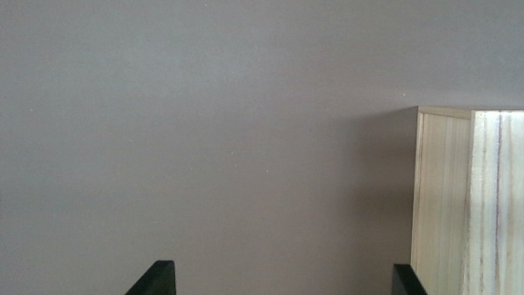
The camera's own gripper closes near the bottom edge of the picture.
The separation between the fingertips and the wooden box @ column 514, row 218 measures 350 mm.
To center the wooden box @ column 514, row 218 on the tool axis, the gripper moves 244 mm to the right and 42 mm down.
